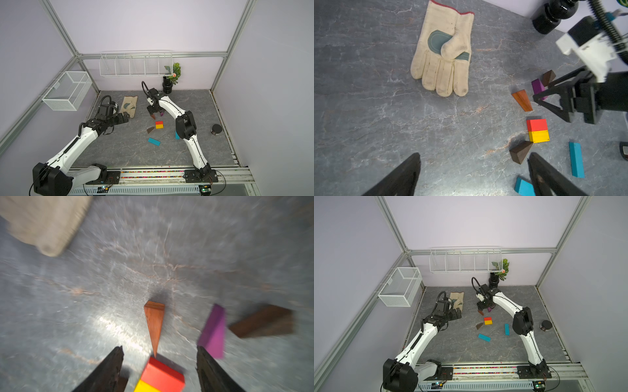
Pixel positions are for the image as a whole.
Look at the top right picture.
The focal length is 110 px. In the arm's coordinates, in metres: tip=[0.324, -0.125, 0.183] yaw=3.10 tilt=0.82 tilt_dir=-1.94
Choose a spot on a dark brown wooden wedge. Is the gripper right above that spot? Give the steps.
Dark brown wooden wedge: at (520, 152)
Where the gripper would land: (448, 142)
Offset right in the picture ≈ 0.166 m
Offset up in the picture ≈ -0.024 m
Picture right, in the arm's axes = (cos(yaw), sin(yaw)) = (cos(3.10), sin(3.10)) = (-0.999, 0.042)
Picture up, in the arm's axes = (-sin(yaw), cos(yaw)) = (-0.042, -0.999)
Move = offset right * picture right + offset up * picture up = 0.166 * (-0.999, 0.042) + (-0.024) * (-0.042, -0.999) = (-0.165, 0.031) m
Target = tip + move = (0.324, -0.125) + (-0.165, 0.031) = (0.159, -0.094) m
Length of the move = sqrt((-0.165)^2 + 0.031^2) = 0.168 m
Lined up (within 0.02 m)? 0.168 >= 0.02, so no
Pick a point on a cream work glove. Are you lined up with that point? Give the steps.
Cream work glove: at (443, 51)
Where the gripper would land: (448, 142)
Offset right in the picture ≈ -0.027 m
Offset up in the picture ≈ 0.195 m
Picture right, in the arm's axes = (cos(yaw), sin(yaw)) = (cos(3.10), sin(3.10)) = (-0.999, 0.042)
Picture up, in the arm's axes = (-sin(yaw), cos(yaw)) = (-0.042, -0.999)
Move = offset right * picture right + offset up * picture up = -0.027 * (-0.999, 0.042) + 0.195 * (-0.042, -0.999) = (0.019, -0.196) m
Target = tip + move = (0.324, -0.125) + (0.019, -0.196) = (0.343, -0.321) m
Length of the move = sqrt(0.019^2 + (-0.196)^2) = 0.197 m
Lined up (within 0.02 m)? 0.197 >= 0.02, so no
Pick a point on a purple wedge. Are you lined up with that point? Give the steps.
Purple wedge: at (537, 86)
Where the gripper would land: (448, 142)
Offset right in the picture ≈ 0.261 m
Offset up in the picture ≈ 0.146 m
Picture right, in the arm's axes = (cos(yaw), sin(yaw)) = (cos(3.10), sin(3.10)) = (-0.999, 0.042)
Picture up, in the arm's axes = (-sin(yaw), cos(yaw)) = (-0.042, -0.999)
Move = offset right * picture right + offset up * picture up = 0.261 * (-0.999, 0.042) + 0.146 * (-0.042, -0.999) = (-0.267, -0.135) m
Target = tip + move = (0.324, -0.125) + (-0.267, -0.135) = (0.057, -0.260) m
Length of the move = sqrt((-0.267)^2 + (-0.135)^2) = 0.299 m
Lined up (within 0.02 m)? 0.299 >= 0.02, so no
